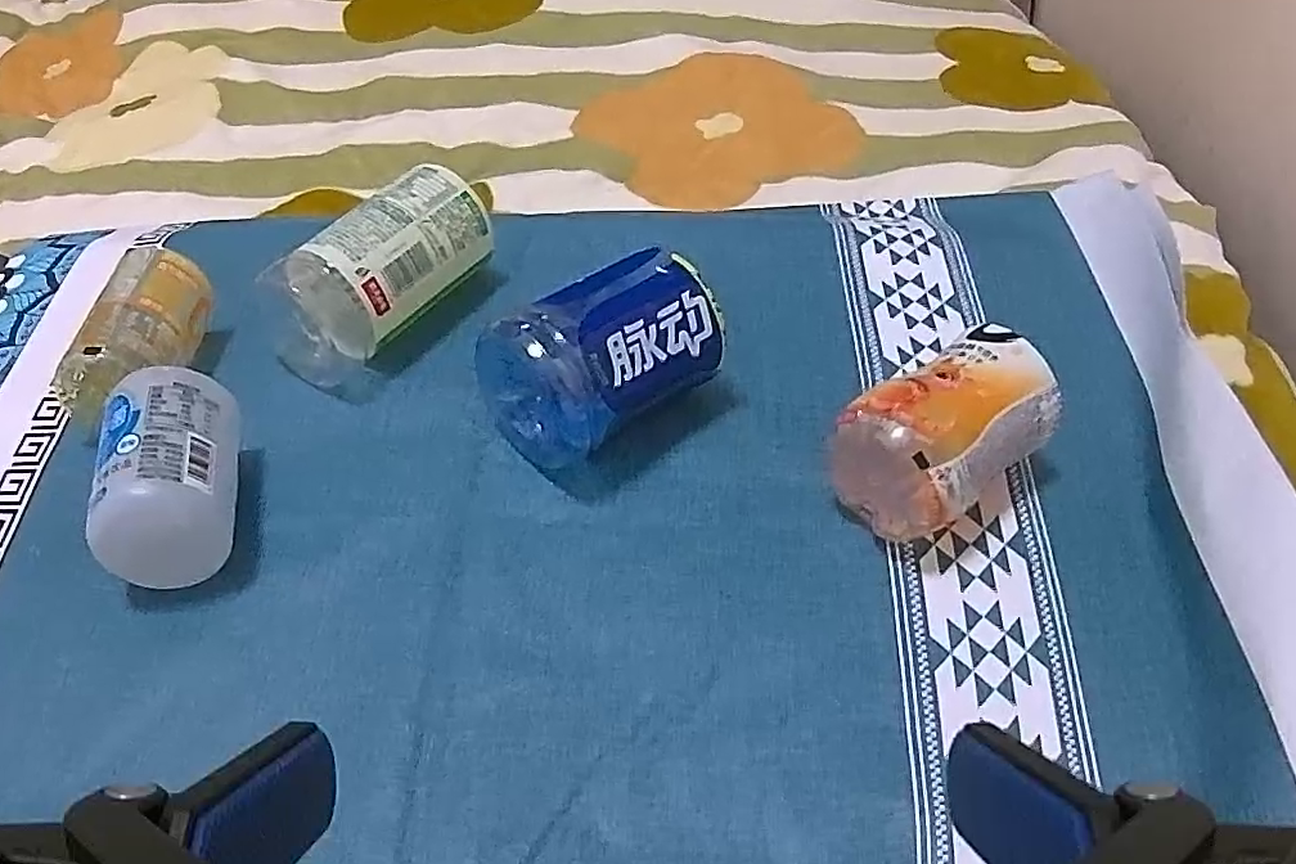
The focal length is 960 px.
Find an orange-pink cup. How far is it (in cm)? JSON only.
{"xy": [949, 442], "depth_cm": 33.2}
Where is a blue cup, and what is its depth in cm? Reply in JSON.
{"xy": [608, 372], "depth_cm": 36.1}
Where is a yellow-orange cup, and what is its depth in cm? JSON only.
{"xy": [139, 333], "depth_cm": 38.7}
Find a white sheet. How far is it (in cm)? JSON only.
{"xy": [1251, 513], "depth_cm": 30.5}
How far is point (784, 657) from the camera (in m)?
0.34
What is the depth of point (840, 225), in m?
0.50
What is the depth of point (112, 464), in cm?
32.9
